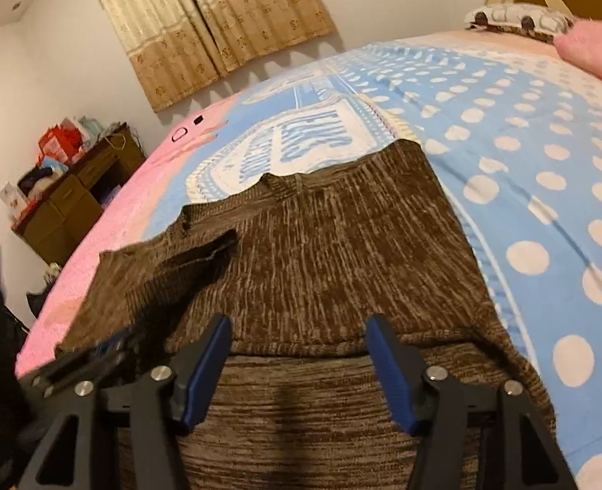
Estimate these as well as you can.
Depth reading at the spot at <340, 414>? Use inches.
4.6 inches

How far is it from the spot at <320, 301> over to the brown knitted sweater seen at <332, 257>? Use inches.
1.4 inches

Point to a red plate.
No red plate in view, so I can't say.

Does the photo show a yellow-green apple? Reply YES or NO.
NO

